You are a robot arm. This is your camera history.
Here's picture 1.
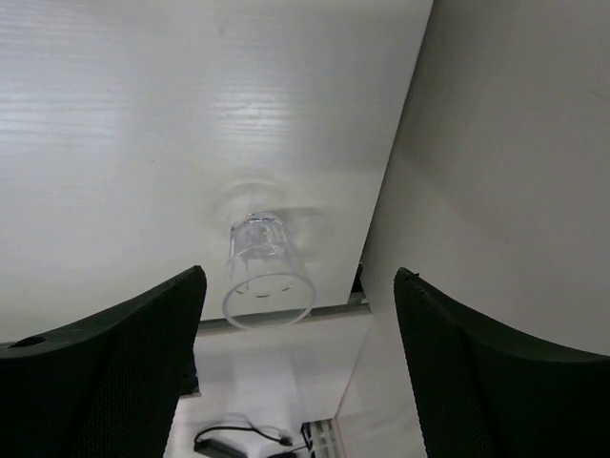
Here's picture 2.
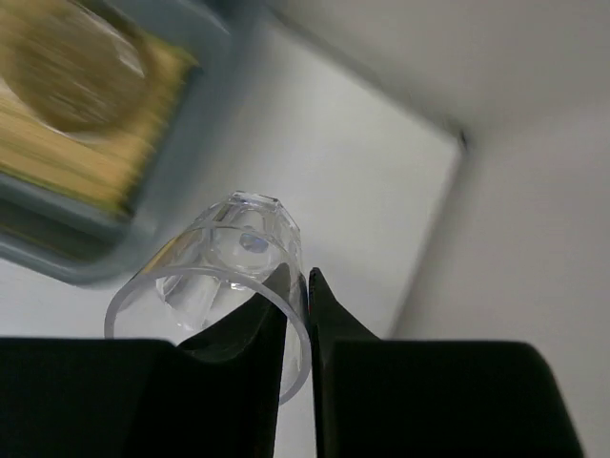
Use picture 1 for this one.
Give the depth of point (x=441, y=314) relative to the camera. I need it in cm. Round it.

9 centimetres

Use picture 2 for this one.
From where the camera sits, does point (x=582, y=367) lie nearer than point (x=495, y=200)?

yes

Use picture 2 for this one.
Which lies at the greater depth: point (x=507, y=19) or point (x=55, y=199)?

point (x=55, y=199)

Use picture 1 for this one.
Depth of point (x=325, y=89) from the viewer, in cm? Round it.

24 centimetres

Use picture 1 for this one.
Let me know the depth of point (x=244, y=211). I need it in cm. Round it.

29 centimetres

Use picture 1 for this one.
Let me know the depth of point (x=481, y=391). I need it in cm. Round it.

7 centimetres

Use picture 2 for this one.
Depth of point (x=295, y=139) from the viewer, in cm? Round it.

52 centimetres

